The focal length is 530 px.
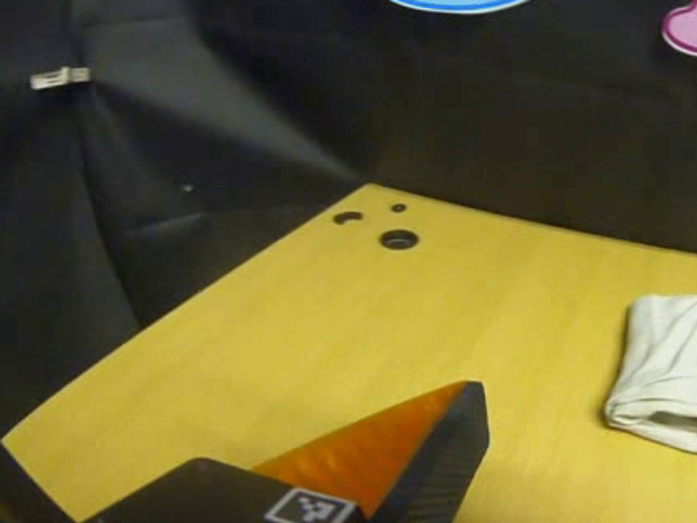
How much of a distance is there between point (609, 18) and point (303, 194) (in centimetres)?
61.7

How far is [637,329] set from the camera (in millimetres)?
473

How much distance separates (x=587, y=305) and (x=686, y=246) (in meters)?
0.187

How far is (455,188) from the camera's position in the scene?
739 millimetres

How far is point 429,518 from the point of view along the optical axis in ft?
0.363

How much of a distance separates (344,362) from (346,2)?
0.472 metres

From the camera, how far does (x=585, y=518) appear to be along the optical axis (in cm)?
33.0

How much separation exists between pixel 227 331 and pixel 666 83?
1.885 ft

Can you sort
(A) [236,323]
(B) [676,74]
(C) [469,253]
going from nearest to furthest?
(B) [676,74], (A) [236,323], (C) [469,253]

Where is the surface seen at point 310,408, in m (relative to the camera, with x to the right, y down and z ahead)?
(-0.049, 0.153, 0.481)

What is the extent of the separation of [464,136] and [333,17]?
9.96 inches

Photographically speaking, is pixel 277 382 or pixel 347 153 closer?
pixel 277 382

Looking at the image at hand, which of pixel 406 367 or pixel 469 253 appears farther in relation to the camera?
pixel 469 253

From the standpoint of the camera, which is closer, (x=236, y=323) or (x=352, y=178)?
(x=236, y=323)

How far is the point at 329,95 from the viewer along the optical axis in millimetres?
733

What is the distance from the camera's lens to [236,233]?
941 millimetres

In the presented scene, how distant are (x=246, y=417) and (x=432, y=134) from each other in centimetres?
46.7

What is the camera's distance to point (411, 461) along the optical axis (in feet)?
0.396

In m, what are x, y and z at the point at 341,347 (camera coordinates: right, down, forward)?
(-0.013, 0.101, 0.552)

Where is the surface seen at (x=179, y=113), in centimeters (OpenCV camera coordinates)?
(-30.6, -24.6, 82.6)

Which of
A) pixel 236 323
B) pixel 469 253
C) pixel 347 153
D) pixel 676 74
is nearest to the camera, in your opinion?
pixel 676 74

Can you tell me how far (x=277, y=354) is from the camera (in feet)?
1.809

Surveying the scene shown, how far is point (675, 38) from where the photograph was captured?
38.3 centimetres
